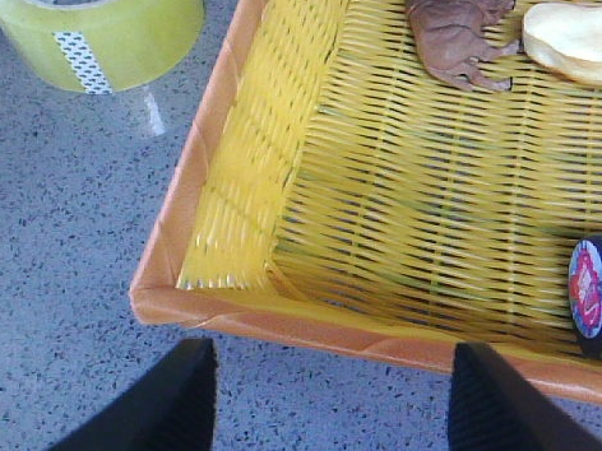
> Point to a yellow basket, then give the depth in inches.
x=263, y=307, 7.8 inches
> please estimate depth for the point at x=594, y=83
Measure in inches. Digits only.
10.9
